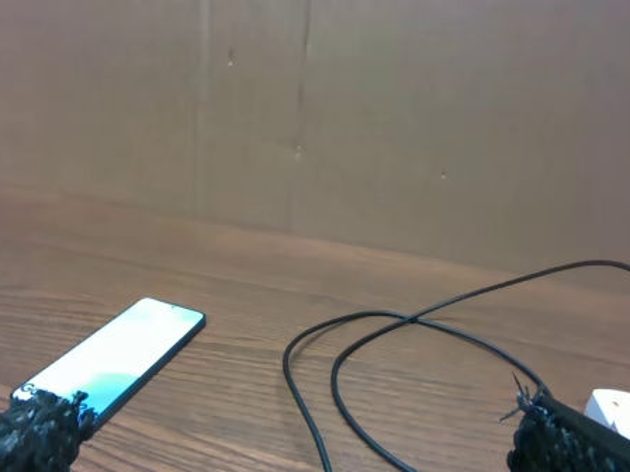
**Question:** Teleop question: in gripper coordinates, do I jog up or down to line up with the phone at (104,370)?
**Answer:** Down.

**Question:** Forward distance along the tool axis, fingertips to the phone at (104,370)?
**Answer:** 0.218 meters.

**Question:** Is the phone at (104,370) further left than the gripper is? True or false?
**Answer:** True.

